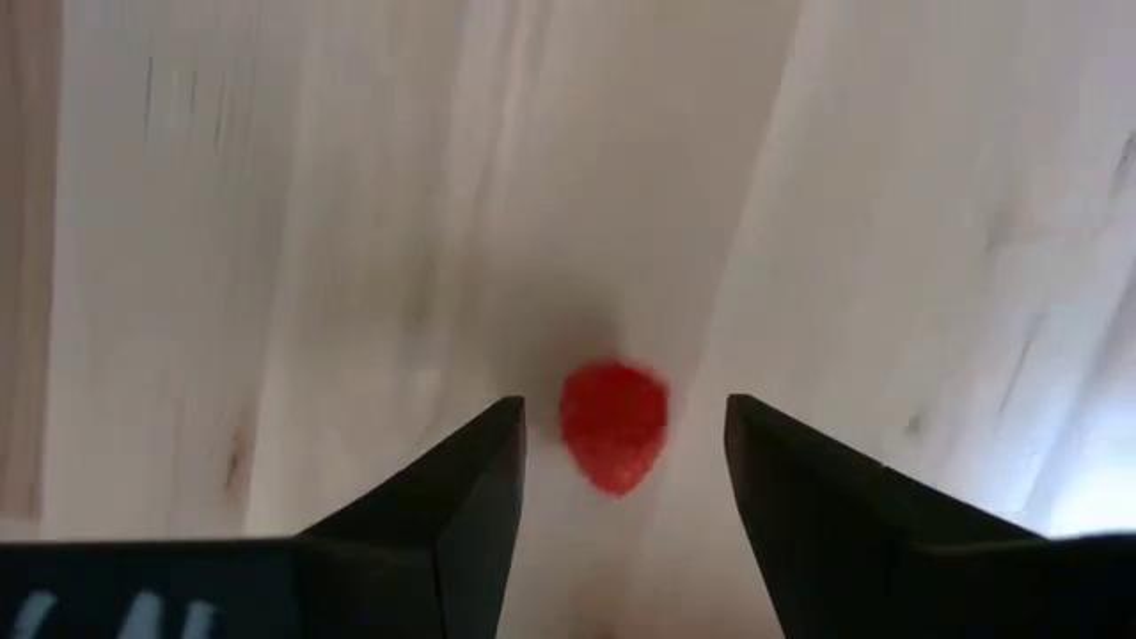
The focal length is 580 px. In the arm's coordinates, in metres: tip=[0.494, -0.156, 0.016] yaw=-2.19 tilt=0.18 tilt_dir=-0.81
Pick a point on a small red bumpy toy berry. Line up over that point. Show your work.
Small red bumpy toy berry: pixel (613, 396)
Where the gripper would land: (633, 412)
Error right in the image ≈ -0.004 m
Error up in the image ≈ 0.002 m
Image right, in the arm's axes = (cos(yaw), sin(yaw)) = (cos(-2.19), sin(-2.19)) = (-0.580, -0.814)
Image up, in the arm's axes = (-sin(yaw), cos(yaw)) = (0.814, -0.580)
Move = error right × image right + error up × image up = -0.004 × (-0.580, -0.814) + 0.002 × (0.814, -0.580) = (0.004, 0.002) m
Target = tip + move = (0.494, -0.156) + (0.004, 0.002) = (0.498, -0.154) m
Length of the move = √(0.004² + 0.002²) = 0.004 m
Lined up before the move (within 0.02 m)? 0.004 < 0.02, so yes
